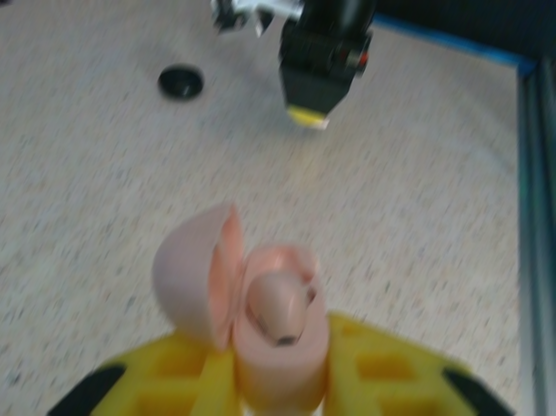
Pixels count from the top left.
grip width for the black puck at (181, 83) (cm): 4.8
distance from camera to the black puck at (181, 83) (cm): 36.6
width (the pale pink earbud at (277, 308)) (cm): 1.3
